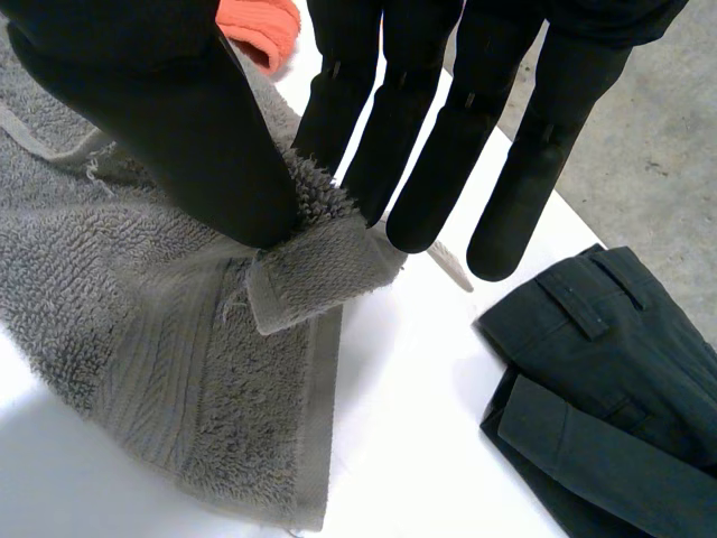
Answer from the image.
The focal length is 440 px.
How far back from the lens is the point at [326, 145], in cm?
From the viewpoint of this photo, the point at [326, 145] is 13.0 cm away.
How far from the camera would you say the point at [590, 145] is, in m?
From the viewpoint of this photo, the point at [590, 145] is 0.578 m away.
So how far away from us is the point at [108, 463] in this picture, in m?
The range from the camera to the point at [108, 463] is 0.149 m.
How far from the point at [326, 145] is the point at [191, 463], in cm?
The estimated distance from the point at [326, 145] to the point at [191, 463] is 12.4 cm.
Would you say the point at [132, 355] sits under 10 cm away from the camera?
Nope
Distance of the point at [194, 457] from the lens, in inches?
In this image, the depth of the point at [194, 457] is roughly 6.4 in.
